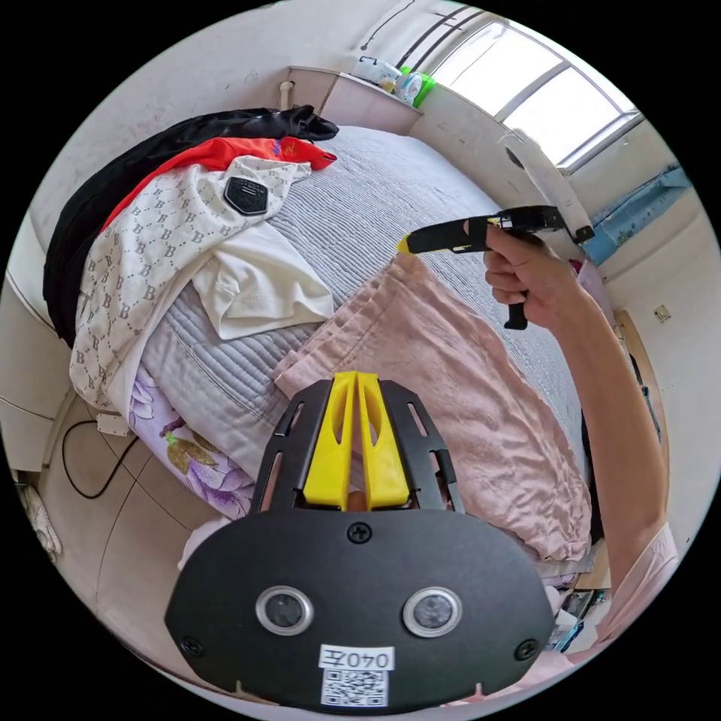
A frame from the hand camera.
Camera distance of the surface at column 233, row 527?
4.3 cm
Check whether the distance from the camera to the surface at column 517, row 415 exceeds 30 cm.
Yes
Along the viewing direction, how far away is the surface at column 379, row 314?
29.9 cm
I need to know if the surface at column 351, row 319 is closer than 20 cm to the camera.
No
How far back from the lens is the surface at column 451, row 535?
4.4 cm
